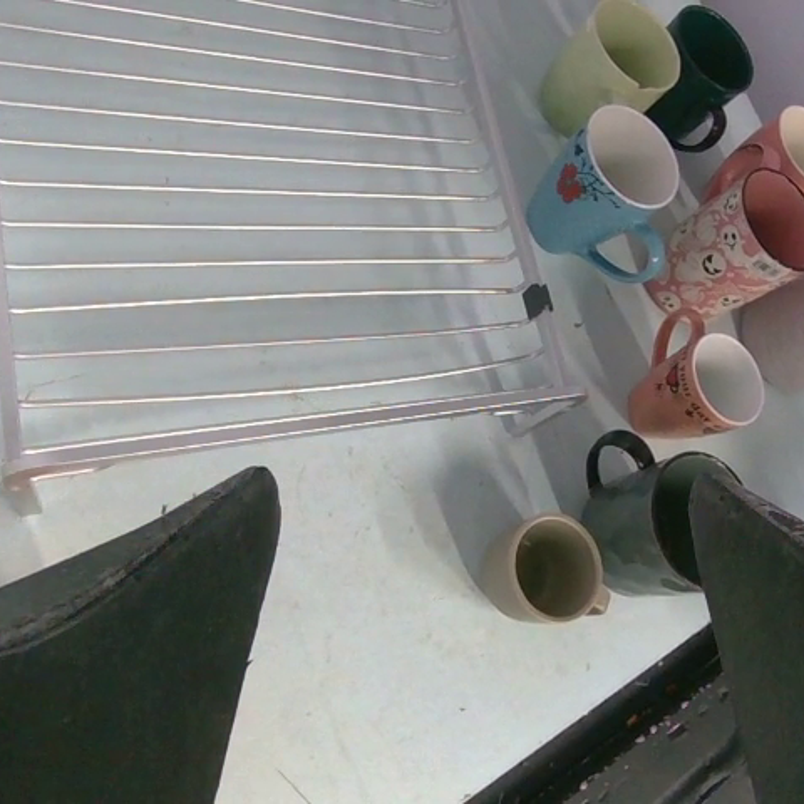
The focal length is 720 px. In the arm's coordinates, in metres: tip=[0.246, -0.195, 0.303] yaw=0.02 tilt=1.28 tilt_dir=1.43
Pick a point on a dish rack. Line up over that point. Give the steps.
Dish rack: at (263, 268)
Spot straight below the gripper: (236, 604)
Offset right in the picture ≈ -0.007 m (measured in the arm's xy plane; from this camera angle, the point appears right of the landing spot)
Offset up in the picture ≈ 0.208 m
Picture right, in the arm's axes = (cos(yaw), sin(yaw)) = (cos(0.02), sin(0.02)) = (1.000, 0.020)
Picture up, in the arm's axes = (-sin(yaw), cos(yaw)) = (-0.020, 1.000)
Move = offset right × picture right + offset up × picture up = -0.007 × (1.000, 0.020) + 0.208 × (-0.020, 1.000) = (-0.011, 0.208) m
Goal = tip + move = (0.246, -0.195) + (-0.011, 0.208) = (0.235, 0.013) m
Distance to move = √((-0.011)² + 0.208²) = 0.208 m
Lined up before moving (within 0.02 m)? 0.208 ≥ 0.02, so no
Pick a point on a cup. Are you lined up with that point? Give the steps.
Cup: at (570, 218)
Spot straight below the gripper: (236, 604)
Offset right in the picture ≈ 0.196 m
Offset up in the picture ≈ 0.274 m
Picture right, in the arm's axes = (cos(yaw), sin(yaw)) = (cos(0.02), sin(0.02)) = (1.000, 0.020)
Picture up, in the arm's axes = (-sin(yaw), cos(yaw)) = (-0.020, 1.000)
Move = offset right × picture right + offset up × picture up = 0.196 × (1.000, 0.020) + 0.274 × (-0.020, 1.000) = (0.191, 0.278) m
Goal = tip + move = (0.246, -0.195) + (0.191, 0.278) = (0.437, 0.083) m
Distance to move = √(0.191² + 0.278²) = 0.337 m
Lined up (within 0.02 m)? 0.337 ≥ 0.02, so no
